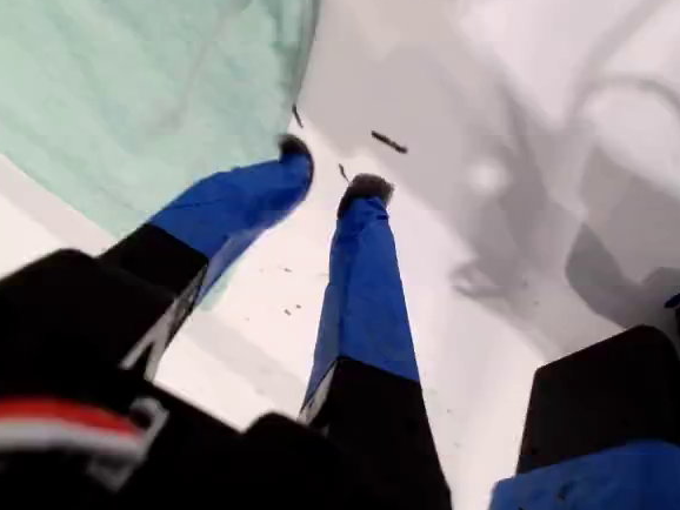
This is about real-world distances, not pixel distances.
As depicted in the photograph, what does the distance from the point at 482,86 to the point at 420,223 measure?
5.9 cm

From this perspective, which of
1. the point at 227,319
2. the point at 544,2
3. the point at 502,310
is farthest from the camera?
the point at 227,319

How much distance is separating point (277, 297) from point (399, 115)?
12.3 cm

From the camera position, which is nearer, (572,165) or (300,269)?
(572,165)

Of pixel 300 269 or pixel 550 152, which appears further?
pixel 300 269

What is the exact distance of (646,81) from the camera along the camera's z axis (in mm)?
162

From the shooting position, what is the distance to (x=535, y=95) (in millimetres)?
177

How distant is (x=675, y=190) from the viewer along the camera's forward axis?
0.174m

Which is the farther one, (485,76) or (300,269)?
(300,269)

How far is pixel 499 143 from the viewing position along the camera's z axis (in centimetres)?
19.1

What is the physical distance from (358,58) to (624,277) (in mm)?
117

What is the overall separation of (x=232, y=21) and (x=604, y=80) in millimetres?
135

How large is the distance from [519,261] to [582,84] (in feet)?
0.222

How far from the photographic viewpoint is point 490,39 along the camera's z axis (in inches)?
6.88

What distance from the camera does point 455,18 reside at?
176 millimetres

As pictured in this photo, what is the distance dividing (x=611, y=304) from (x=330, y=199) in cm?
11.3

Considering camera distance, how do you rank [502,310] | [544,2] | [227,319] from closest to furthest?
1. [544,2]
2. [502,310]
3. [227,319]

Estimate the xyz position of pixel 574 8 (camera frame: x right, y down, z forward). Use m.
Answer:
(0.065, -0.068, 0.160)

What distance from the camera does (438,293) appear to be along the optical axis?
0.238m

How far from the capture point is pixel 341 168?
0.227 metres

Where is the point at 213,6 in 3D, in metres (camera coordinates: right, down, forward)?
(-0.049, -0.096, 0.222)

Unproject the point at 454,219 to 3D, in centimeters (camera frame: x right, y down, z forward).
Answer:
(4.3, -1.3, 21.5)

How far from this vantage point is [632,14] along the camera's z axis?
0.509 feet
